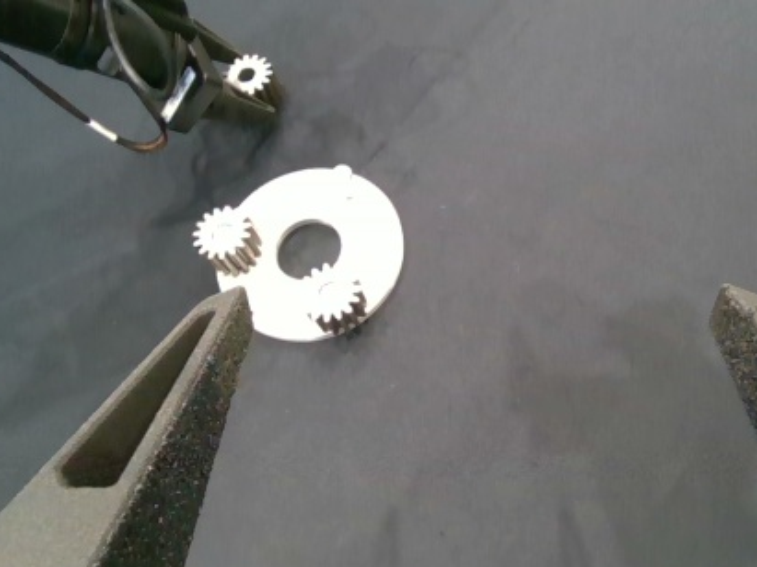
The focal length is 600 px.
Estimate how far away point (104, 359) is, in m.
0.430
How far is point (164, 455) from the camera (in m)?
0.084
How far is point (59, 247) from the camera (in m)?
0.469
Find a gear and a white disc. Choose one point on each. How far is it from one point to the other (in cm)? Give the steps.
Gear: at (227, 242), depth ≈ 41.8 cm
White disc: at (330, 196), depth ≈ 44.4 cm
Difference across the image ≈ 7.8 cm
Depth difference = 44.4 - 41.8 = 2.6 cm
Distance = √(difference across the image² + depth difference²) = √(7.8² + 2.6²) = 8.2 cm
